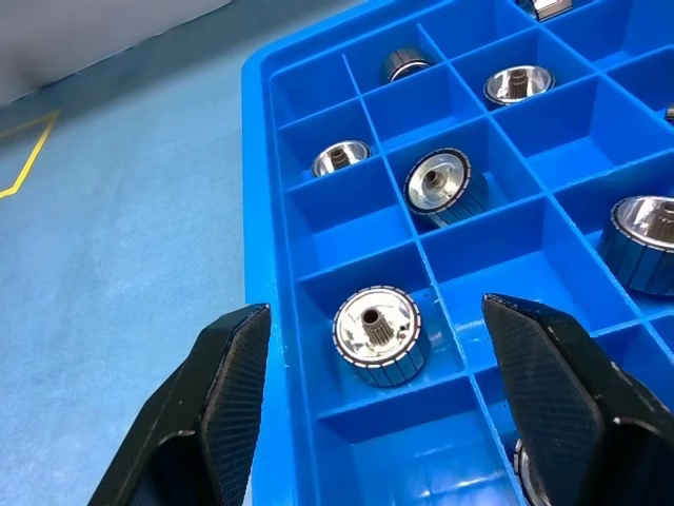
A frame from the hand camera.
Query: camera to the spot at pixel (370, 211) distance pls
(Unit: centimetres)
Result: About 22 cm.
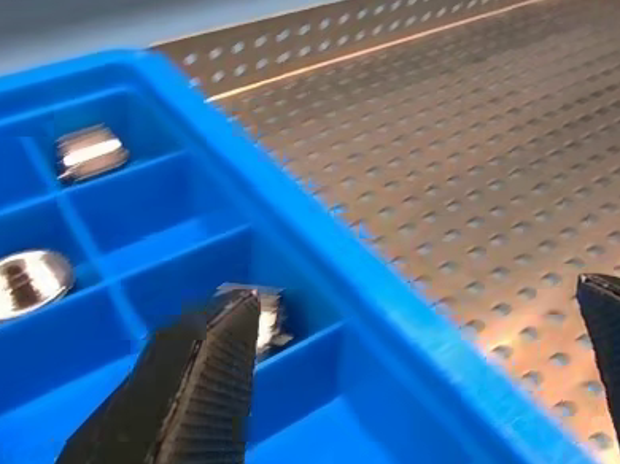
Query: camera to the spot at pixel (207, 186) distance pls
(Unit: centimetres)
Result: About 25 cm.
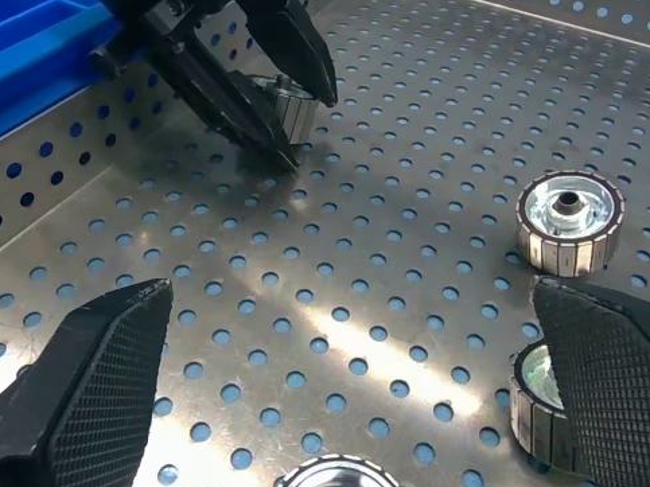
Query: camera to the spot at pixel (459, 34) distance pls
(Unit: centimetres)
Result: About 35 cm.
